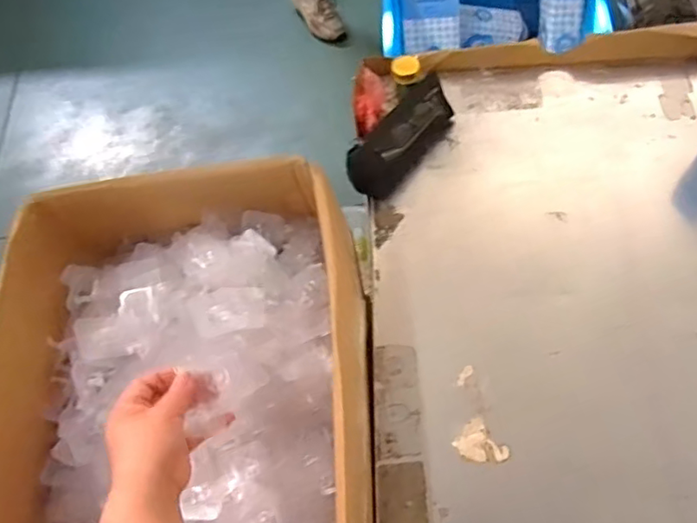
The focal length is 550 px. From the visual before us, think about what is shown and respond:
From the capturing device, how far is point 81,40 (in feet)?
7.75

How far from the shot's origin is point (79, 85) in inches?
79.31

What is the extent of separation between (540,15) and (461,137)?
952 mm

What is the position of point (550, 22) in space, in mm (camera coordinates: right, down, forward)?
(566, -656, 1500)

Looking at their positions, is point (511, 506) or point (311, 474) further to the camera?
point (311, 474)

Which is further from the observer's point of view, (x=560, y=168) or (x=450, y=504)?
(x=560, y=168)

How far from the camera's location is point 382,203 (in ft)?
2.69

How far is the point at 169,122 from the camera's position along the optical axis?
1964 mm

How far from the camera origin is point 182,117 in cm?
195.7

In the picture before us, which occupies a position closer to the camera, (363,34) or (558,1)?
(558,1)

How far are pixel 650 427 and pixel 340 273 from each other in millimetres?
421

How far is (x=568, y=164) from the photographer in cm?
79.7

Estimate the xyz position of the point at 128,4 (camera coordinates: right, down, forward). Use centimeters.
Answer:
(-80.8, -97.4, 238.8)

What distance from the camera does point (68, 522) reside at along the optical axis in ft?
2.19

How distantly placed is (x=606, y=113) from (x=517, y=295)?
0.34 m

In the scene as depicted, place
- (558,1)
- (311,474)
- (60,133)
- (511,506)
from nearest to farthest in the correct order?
(511,506) → (311,474) → (558,1) → (60,133)

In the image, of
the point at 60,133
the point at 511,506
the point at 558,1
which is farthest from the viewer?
the point at 60,133

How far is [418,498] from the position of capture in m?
0.63

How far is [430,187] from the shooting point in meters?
0.82

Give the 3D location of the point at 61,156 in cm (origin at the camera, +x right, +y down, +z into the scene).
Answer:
(-87.4, -31.9, 197.1)

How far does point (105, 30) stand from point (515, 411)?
7.565 ft

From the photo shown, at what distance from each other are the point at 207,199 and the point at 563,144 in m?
0.53

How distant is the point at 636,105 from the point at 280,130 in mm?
1466
